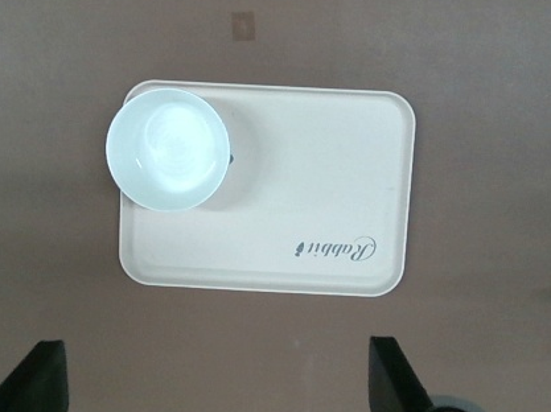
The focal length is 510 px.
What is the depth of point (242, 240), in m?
0.554
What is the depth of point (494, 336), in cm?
56.2
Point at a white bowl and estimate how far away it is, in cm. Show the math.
Pixel: (167, 148)
Edges: (106, 149), (229, 149)
Size in pixels = 229 - 106 = 123 px
Physical size ≈ 11.8 cm
Distance from the camera = focal length × physical size / size in pixels = 510 × 11.8 / 123 = 48.9 cm
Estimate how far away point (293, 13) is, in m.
0.531
